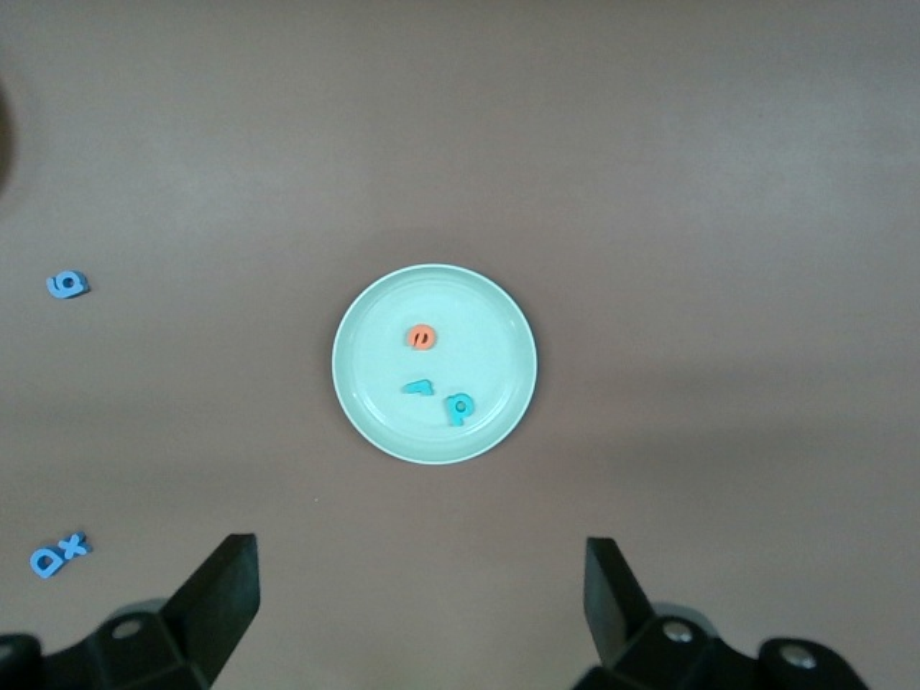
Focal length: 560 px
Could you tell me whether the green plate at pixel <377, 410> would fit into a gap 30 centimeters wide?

Yes.

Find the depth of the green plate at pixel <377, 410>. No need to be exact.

About 22 inches.

